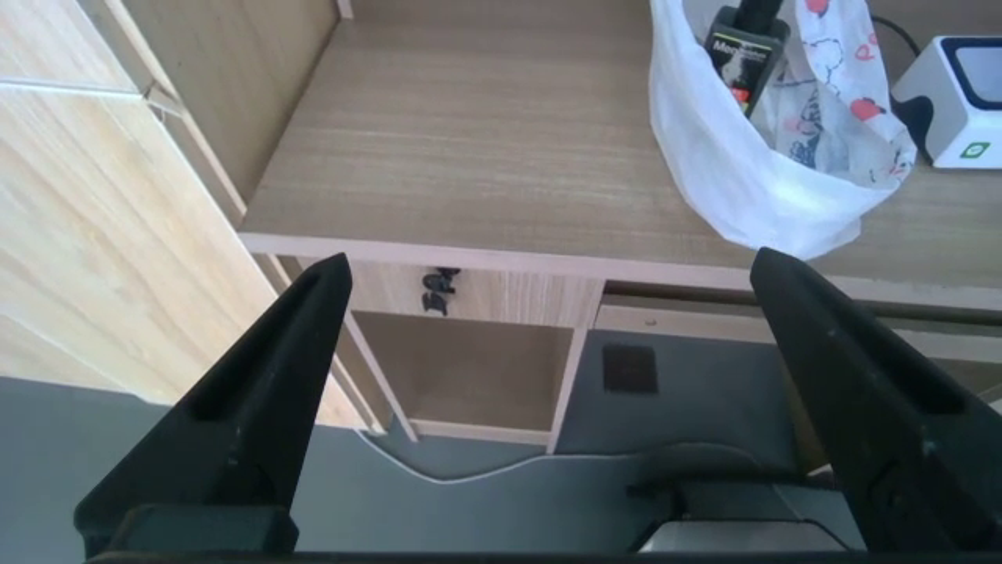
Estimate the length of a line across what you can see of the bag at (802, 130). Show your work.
Real size ~ 20.3 cm
Opposite edges: (653, 130), (905, 130)
Size in pixels = 905 - 653 = 252 px
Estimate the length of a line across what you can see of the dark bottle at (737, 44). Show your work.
Real size ~ 6.0 cm
Opposite edges: (709, 30), (775, 63)
Size in pixels = sqrt((775 - 709)**2 + (63 - 30)**2) = 74 px
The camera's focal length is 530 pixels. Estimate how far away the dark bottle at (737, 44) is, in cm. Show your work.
Depth = focal length * real size / size in pixels = 530 * 6.0 / 74 = 43.0 cm
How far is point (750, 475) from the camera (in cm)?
100.3
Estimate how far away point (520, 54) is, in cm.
56.4
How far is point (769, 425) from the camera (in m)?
1.056
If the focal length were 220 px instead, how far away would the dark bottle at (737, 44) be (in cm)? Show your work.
Depth = focal length * real size / size in pixels = 220 * 6.0 / 74 = 17.8 cm
